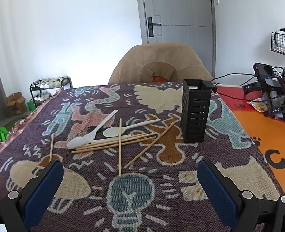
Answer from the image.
For this image, determine the depth of the cloth near (153, 208). [metres] A rough figure will do.

The depth is 0.22 metres.

Measure the spot at (196, 179) to the cloth near (153, 208), straight line. [metres] A rough figure will do.

0.09 metres or so.

how far the upright black holder near (195, 110) from the spot at (84, 40)
[metres] A rough figure will do.

Around 1.90 metres.

For my depth test, please say which of the upright black holder near (195, 110) and the spot at (76, 50) is the farther object.

The spot at (76, 50) is deeper.

Along the viewing direction, how far away is the spot at (196, 179)? [metres] A rough figure will do.

It's about 0.26 metres away.

Looking at this photo, what's the depth of the spot at (156, 76)? [metres] A rough figure will do.

Maybe 0.87 metres.

camera to the spot at (191, 145) distance pls
[metres] A rough figure will do.

About 0.34 metres from the camera.

